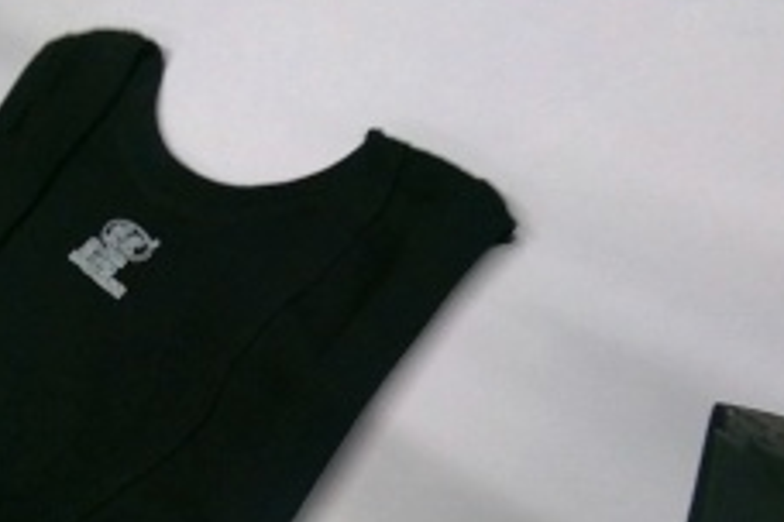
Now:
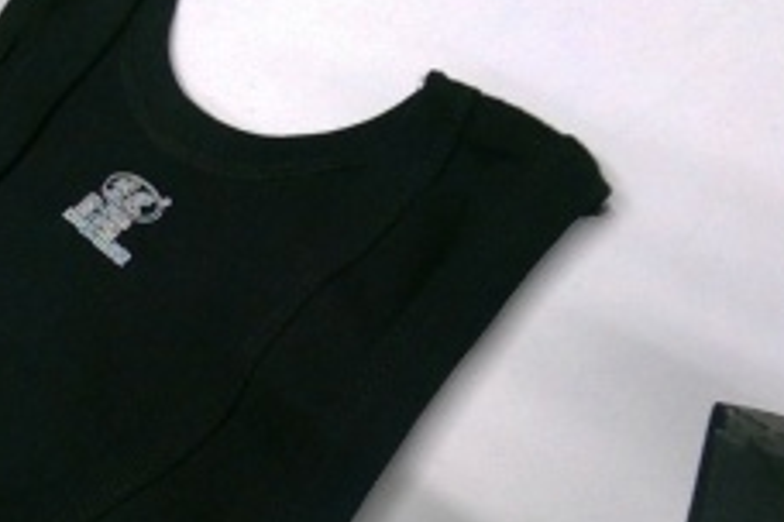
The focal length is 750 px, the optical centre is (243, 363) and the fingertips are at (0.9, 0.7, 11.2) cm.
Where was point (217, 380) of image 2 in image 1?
[198, 389]
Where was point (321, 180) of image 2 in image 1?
[282, 221]
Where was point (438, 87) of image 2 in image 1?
[376, 143]
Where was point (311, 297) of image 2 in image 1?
[274, 318]
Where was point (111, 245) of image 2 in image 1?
[109, 281]
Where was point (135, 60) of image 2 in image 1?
[128, 124]
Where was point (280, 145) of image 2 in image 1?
[248, 194]
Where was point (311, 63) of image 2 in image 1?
[275, 123]
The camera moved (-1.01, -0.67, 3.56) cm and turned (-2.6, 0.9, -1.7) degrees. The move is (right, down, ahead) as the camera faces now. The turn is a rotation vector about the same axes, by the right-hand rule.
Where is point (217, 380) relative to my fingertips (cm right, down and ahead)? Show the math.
Match in image 1: (198, 389)
Lens distortion: small
Corrected for the turn = (198, 389) rotated by (2.6, -0.9, 1.7) degrees = (186, 353)
Shift in x = 186 − 217 = -31 px
Pixels from centre = 186 − 243 = -57 px
Depth = (focal length × move right − pixels from centre × move ahead) ÷ shift = (750 × (-1.01) − (-57) × 3.56) ÷ (-31) = (-757.5 − (-202.92)) ÷ (-31) = -554.58 ÷ (-31) = 17.9 cm
Right of the camera = (x − centre x) × depth ÷ focal length = (217 − 243) × 17.9 ÷ 750 = -0.6 cm
Down from the camera = (y − centre y) × depth ÷ focal length = (380 − 363) × 17.9 ÷ 750 = 0.4 cm
From the fingertips = (right, down, depth) − fingertips = (-0.6, 0.4, 17.9) − (0.9, 0.7, 11.2) = (-1.5, -0.3, 6.7) cm
Between the fingers? no
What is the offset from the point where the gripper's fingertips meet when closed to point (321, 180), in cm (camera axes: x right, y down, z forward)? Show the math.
Match in image 1: (282, 221)
Lens distortion: small
Corrected for the turn = (282, 221) rotated by (2.6, -0.9, 1.7) degrees = (275, 187)
Shift in x = 275 − 321 = -46 px
Pixels from centre = 275 − 243 = 32 px
Depth = (focal length × move right − pixels from centre × move ahead) ÷ shift = (750 × (-1.01) − 32 × 3.56) ÷ (-46) = (-757.5 − 113.92) ÷ (-46) = -871.42 ÷ (-46) = 18.9 cm
Right of the camera = (x − centre x) × depth ÷ focal length = (321 − 243) × 18.9 ÷ 750 = 2.0 cm
Down from the camera = (y − centre y) × depth ÷ focal length = (180 − 363) × 18.9 ÷ 750 = -4.6 cm
From the fingertips = (right, down, depth) − fingertips = (2.0, -4.6, 18.9) − (0.9, 0.7, 11.2) = (1.1, -5.3, 7.7) cm
Between the fingers? no
